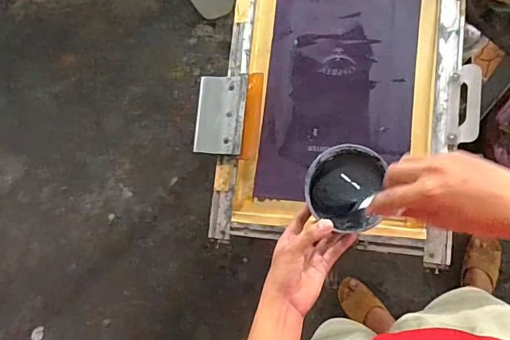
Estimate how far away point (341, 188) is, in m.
0.561
